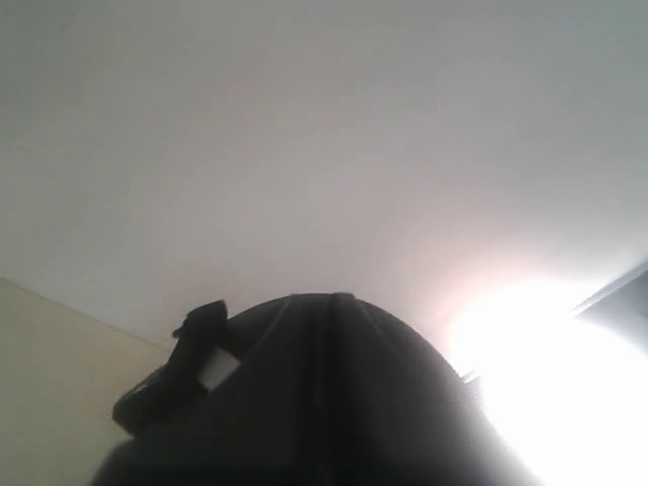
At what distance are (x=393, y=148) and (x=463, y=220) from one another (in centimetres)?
37.6

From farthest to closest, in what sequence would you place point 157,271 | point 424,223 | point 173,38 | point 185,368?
point 424,223 > point 157,271 > point 173,38 > point 185,368

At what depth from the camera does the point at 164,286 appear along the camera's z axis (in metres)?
0.786

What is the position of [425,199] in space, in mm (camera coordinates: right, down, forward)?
(202, -39, 968)

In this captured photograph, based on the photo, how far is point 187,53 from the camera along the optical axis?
0.528 meters

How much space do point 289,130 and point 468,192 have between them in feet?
1.635

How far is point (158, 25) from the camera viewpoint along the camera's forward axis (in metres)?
0.495

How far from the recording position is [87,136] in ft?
1.767

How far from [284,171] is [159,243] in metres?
0.205

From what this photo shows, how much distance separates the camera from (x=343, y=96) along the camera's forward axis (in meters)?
0.678

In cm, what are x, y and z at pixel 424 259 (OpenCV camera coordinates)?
(23.8, 9.2, 115.5)

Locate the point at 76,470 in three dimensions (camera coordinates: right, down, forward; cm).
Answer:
(-26.8, 27.3, 54.9)

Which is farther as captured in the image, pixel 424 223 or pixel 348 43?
pixel 424 223

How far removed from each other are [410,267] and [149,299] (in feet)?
1.959

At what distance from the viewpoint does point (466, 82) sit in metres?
0.771

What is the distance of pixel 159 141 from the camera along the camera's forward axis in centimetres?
58.7

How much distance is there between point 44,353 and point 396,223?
0.625m

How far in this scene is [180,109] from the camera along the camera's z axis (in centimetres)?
57.1

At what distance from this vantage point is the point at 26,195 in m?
0.554

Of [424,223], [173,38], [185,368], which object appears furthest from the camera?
[424,223]

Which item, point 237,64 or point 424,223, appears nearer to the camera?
point 237,64

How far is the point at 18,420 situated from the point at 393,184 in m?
0.629
